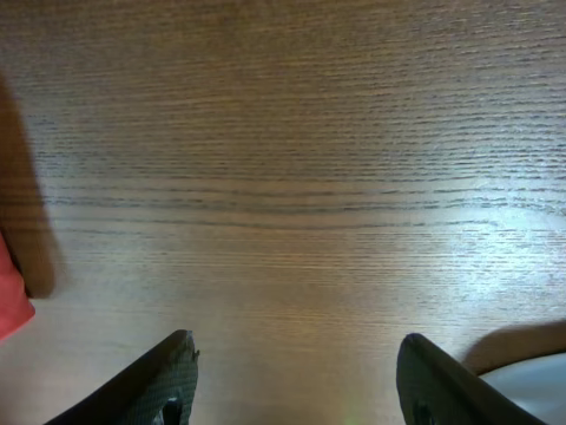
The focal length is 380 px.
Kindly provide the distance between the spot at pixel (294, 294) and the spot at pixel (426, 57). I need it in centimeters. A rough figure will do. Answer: Looks like 14 cm.
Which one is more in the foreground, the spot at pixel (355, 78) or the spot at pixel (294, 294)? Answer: That would be the spot at pixel (355, 78).
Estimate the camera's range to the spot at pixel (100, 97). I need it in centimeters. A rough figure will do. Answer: Maybe 17 cm.
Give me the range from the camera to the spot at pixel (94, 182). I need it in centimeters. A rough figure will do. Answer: Its depth is about 20 cm.
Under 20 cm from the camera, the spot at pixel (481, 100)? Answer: Yes
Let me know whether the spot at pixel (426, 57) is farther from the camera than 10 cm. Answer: Yes
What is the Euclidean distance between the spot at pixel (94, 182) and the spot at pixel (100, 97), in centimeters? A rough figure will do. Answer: I get 5 cm.
